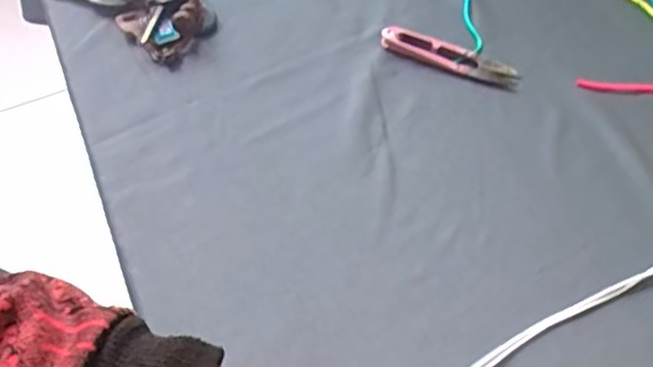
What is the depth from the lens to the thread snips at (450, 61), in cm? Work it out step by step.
Edge pixels: (380, 33), (518, 83)
Real span parallel to the image plane ~ 10.5 cm
Span in the image = sqrt((518 - 380)**2 + (83 - 33)**2) = 147 px
Focal length ~ 680 px
Depth = focal length * real span / span in the image = 680 * 10.5 / 147 = 48.6 cm
